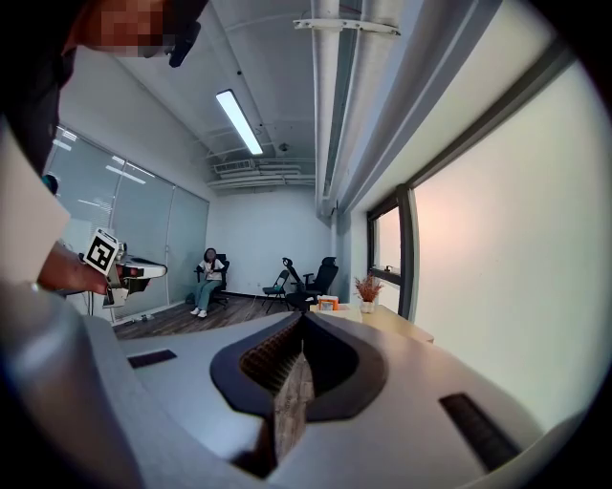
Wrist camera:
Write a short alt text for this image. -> Fisheye gripper view of an office room
Is the spot at pixel (387, 166) set back farther from the camera than the spot at pixel (255, 177)? Write 1 for yes and 0 for no. -> 0
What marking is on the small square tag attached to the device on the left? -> It has a black-and-white square pattern, like a fiducial marker.
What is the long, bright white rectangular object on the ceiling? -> A ceiling light
